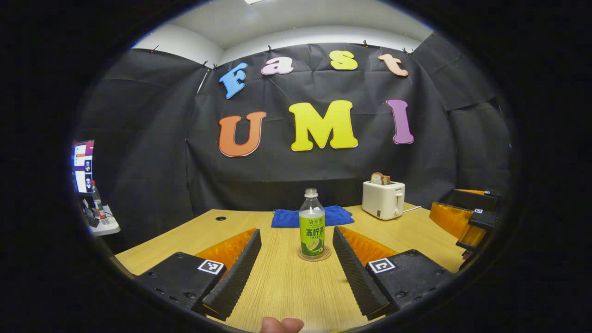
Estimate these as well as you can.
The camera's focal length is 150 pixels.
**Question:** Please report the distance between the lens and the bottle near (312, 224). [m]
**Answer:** 0.285m

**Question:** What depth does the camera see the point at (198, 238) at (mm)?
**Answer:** 353mm

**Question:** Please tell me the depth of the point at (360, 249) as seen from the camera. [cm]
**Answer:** 9.6cm

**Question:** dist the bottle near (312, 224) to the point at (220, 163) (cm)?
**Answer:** 64.9cm

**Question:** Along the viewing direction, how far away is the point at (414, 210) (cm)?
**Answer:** 49.9cm

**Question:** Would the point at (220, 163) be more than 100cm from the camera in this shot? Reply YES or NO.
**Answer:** NO

